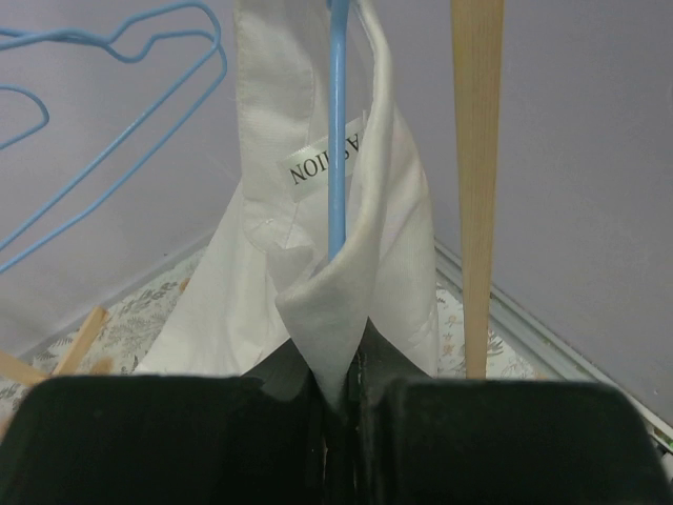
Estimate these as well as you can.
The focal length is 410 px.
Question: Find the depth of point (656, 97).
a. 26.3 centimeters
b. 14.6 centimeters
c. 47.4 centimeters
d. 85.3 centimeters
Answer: a.

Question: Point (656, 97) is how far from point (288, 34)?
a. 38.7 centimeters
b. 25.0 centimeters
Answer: b.

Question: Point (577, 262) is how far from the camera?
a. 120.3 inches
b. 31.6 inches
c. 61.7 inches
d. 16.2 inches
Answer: d.

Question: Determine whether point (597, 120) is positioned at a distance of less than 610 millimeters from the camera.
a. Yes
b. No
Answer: a.

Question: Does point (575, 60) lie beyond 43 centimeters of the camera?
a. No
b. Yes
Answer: a.

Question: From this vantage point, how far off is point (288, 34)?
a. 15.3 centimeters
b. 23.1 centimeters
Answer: a.

